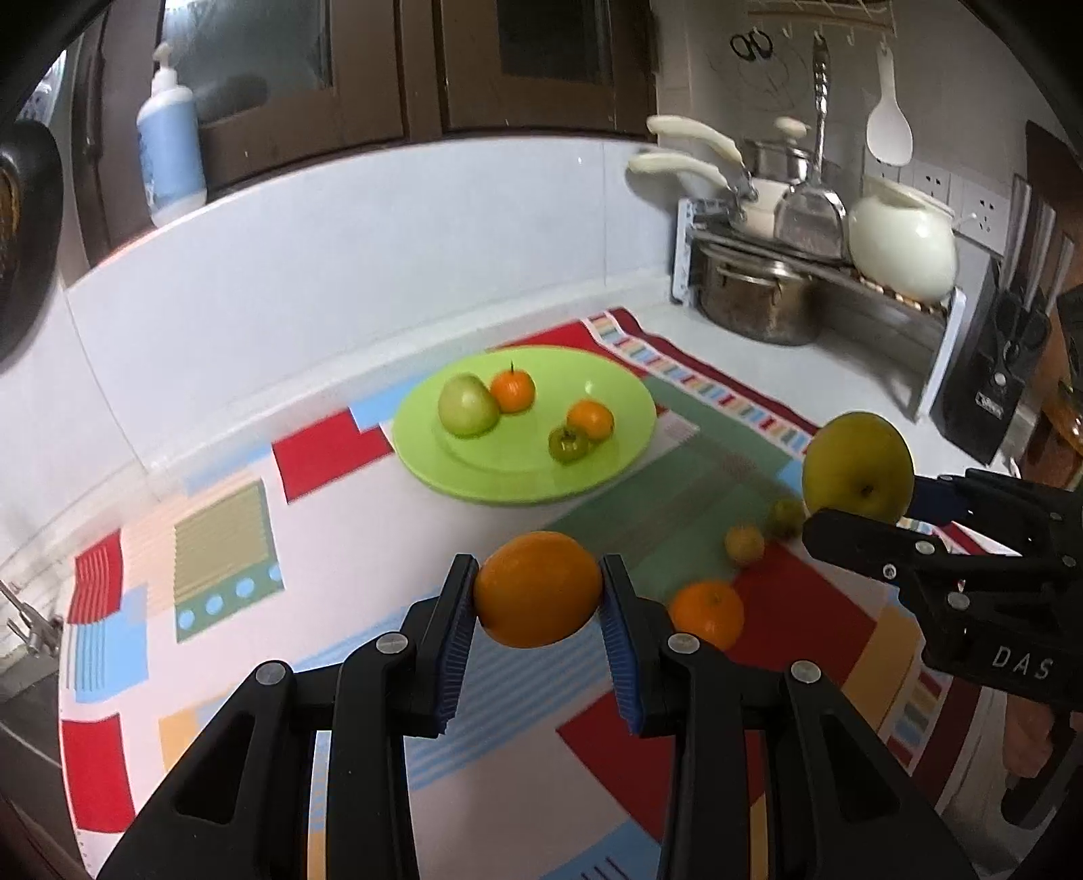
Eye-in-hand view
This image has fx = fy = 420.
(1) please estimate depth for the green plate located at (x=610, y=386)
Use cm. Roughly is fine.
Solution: 38 cm
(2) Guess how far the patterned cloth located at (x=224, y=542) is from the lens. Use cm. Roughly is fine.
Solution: 27 cm
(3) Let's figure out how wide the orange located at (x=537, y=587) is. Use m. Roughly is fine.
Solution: 0.04 m
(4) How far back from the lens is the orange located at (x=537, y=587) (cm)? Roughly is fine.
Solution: 10 cm
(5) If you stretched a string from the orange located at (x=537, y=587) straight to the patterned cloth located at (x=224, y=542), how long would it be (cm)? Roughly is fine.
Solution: 31 cm
